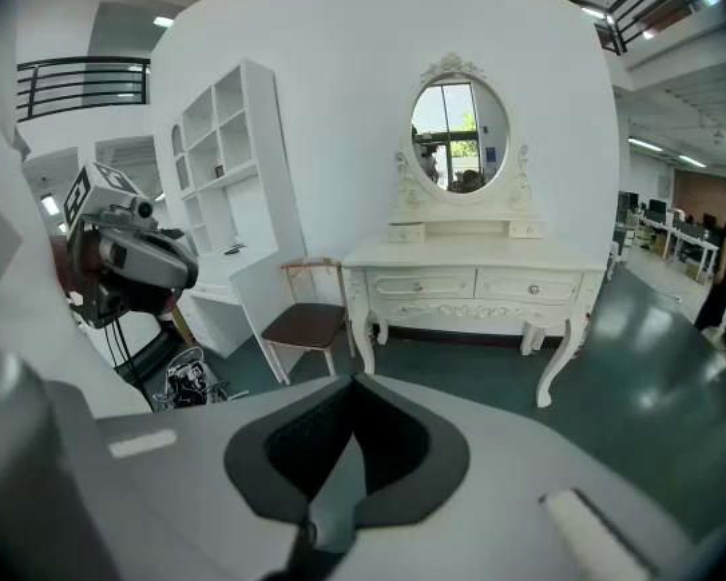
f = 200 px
What's the as-the-crow-flies distance from the spot at (x=452, y=188) to the spot at (x=381, y=247) (inches)? Don't use digits.
Answer:
Twenty inches
What's the as-the-crow-flies distance from the spot at (x=353, y=195) to the spot at (x=483, y=214) (inches)? Don't use digits.
Answer:
Twenty-eight inches
What's the as-the-crow-flies distance from the spot at (x=534, y=226) to the spot at (x=225, y=390) (inches)? Don't use digits.
Answer:
Seventy-seven inches
Give the depth of the spot at (x=381, y=247) relative to the camera. Report lengths in inches. Don't use digits.
Answer:
Thirty-five inches
